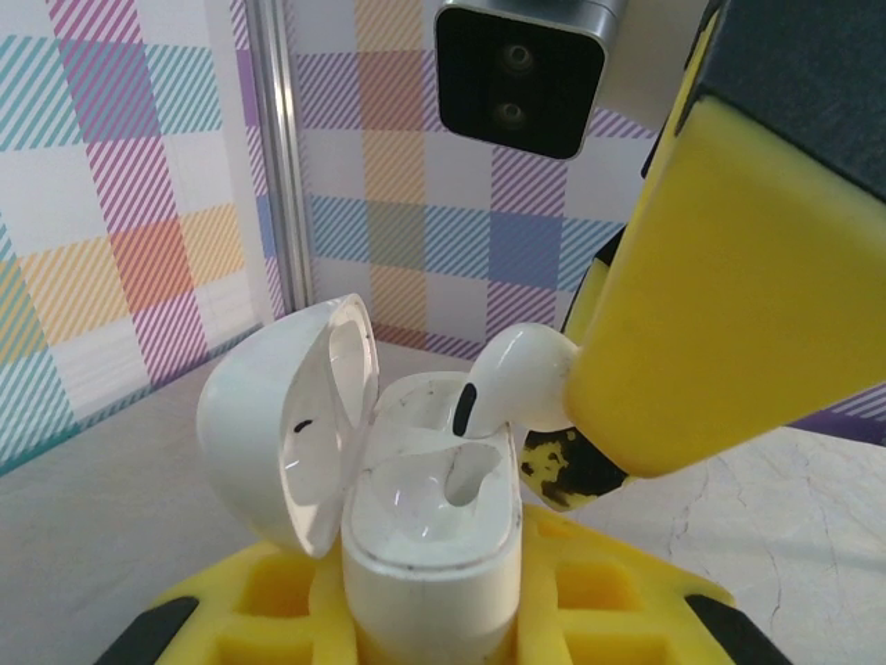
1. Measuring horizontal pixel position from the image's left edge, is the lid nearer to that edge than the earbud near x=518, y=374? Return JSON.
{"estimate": "yes"}
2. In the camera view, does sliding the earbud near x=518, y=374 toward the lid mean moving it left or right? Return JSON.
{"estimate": "left"}
